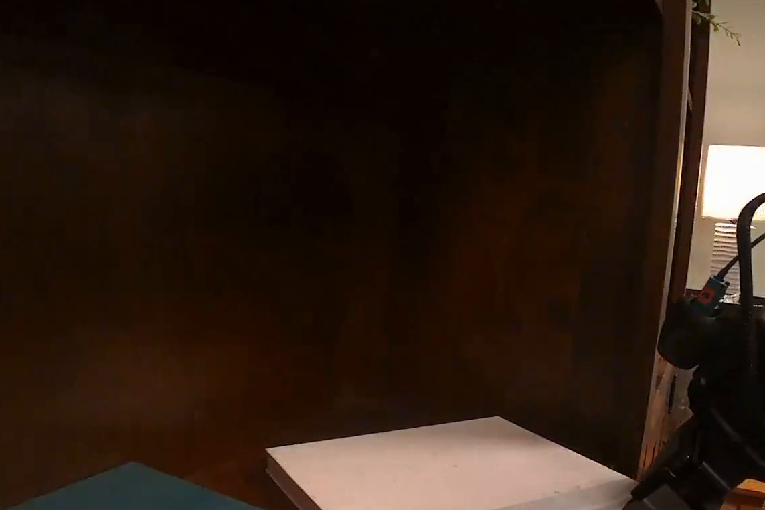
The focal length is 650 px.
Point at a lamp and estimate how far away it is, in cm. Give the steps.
Pixel: (737, 172)
Edge pixels: (731, 258), (740, 145)
Span in the image = √((740 − 731)² + (258 − 145)²) = 113 px
True span ≈ 44.8 cm
Depth = focal length × true span / span in the image = 650 × 44.8 / 113 = 257.7 cm
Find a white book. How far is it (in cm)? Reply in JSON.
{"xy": [422, 508], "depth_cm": 43.3}
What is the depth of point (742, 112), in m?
2.723
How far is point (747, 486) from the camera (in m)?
1.226
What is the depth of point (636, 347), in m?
0.549
